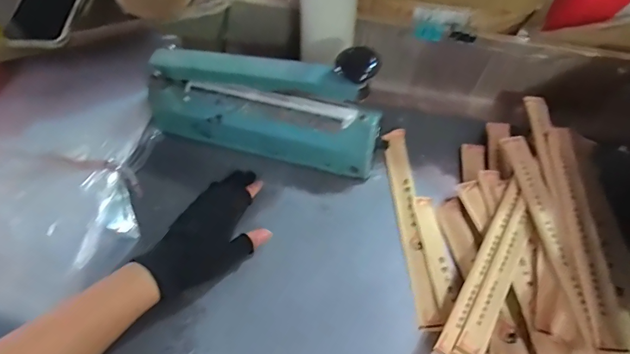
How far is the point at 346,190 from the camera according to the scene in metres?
0.526

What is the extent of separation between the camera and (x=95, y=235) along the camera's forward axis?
1.553ft

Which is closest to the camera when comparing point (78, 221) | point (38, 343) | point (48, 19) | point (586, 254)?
point (38, 343)

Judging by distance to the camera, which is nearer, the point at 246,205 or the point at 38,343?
the point at 38,343

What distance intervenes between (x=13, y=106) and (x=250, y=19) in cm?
34.7

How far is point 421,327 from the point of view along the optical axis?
44.3cm

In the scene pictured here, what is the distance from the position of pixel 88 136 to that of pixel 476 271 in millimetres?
508

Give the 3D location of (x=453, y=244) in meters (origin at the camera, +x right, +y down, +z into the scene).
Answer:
(0.169, 0.082, 0.483)

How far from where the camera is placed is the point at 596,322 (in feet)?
1.284

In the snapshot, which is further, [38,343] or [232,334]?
[232,334]

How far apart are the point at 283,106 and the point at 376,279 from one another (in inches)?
9.34

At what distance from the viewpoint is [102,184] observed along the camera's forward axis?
498 millimetres

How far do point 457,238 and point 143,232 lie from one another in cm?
38.9

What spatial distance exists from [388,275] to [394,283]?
11 millimetres

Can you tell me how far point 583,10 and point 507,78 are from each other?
0.112 metres

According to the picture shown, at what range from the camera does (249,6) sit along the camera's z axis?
51.9 cm

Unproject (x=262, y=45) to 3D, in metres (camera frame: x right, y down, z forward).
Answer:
(-0.076, -0.187, 0.566)

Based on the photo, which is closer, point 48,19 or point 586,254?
point 586,254

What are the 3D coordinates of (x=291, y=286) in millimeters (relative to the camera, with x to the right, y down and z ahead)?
(-28, 132, 476)

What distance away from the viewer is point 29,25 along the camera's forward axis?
1.643 ft

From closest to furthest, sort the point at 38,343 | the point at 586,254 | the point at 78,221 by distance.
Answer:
the point at 38,343, the point at 586,254, the point at 78,221

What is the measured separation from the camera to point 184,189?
52.9cm

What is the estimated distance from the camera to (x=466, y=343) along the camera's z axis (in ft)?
1.344
